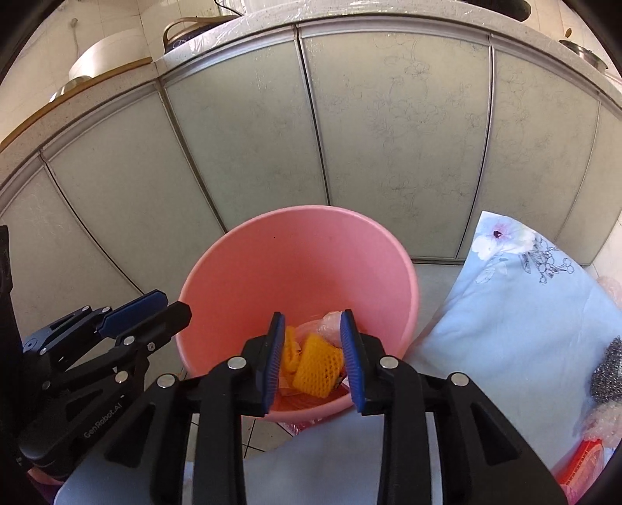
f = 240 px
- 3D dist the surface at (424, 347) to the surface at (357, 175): 0.48 m
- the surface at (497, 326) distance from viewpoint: 0.15 m
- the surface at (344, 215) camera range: 0.26 m
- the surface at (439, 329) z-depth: 0.16 m
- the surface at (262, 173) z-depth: 0.60 m
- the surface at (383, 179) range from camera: 0.54 m
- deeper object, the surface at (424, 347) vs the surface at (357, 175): the surface at (357, 175)
